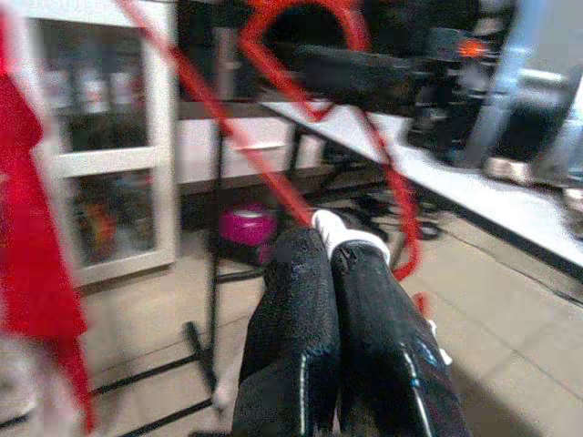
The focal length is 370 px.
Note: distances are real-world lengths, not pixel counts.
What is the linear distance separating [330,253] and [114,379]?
1.01 meters

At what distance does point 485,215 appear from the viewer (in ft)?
1.52

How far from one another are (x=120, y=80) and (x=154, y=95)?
0.286 feet

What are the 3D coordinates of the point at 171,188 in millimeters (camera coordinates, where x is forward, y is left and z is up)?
(1125, 375, 99)

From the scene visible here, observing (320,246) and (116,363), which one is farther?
(116,363)

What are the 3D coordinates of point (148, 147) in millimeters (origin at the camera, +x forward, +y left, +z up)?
(1025, 408, 201)

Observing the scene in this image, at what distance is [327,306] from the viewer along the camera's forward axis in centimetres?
6.4

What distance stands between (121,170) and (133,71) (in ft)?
0.86

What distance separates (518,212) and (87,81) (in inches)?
38.32

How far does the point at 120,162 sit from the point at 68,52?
28.2cm

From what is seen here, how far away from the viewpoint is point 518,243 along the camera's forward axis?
0.44 meters

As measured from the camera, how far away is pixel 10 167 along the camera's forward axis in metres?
0.45

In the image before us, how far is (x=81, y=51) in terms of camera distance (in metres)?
0.88

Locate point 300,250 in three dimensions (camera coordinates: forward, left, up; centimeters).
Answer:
(7.7, -0.1, -0.6)

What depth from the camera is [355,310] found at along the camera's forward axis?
6.5 cm

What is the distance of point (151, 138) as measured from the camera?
1020 millimetres

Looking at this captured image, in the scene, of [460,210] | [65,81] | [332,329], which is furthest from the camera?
[65,81]

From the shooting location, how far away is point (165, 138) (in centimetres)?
103.8

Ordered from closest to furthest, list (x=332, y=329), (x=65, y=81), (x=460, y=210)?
1. (x=332, y=329)
2. (x=460, y=210)
3. (x=65, y=81)

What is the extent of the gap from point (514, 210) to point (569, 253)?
0.275 feet

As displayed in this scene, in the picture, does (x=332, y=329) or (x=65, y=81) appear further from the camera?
(x=65, y=81)

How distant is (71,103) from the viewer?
0.91 meters

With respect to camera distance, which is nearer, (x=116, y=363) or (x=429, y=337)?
(x=429, y=337)
